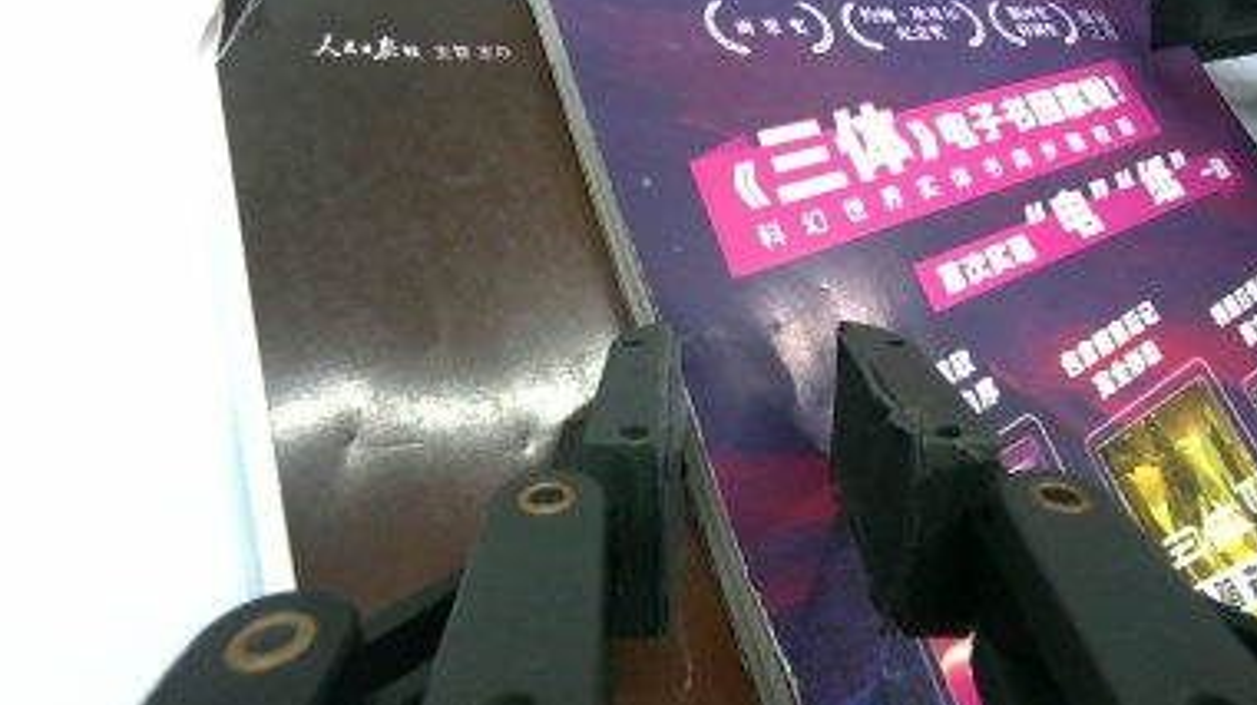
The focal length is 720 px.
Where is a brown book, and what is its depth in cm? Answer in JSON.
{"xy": [411, 282], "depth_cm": 10.8}
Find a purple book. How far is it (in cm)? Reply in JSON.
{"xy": [994, 266], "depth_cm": 14.3}
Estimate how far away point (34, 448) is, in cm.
9.0
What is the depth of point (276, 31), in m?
0.12
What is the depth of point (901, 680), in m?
0.10
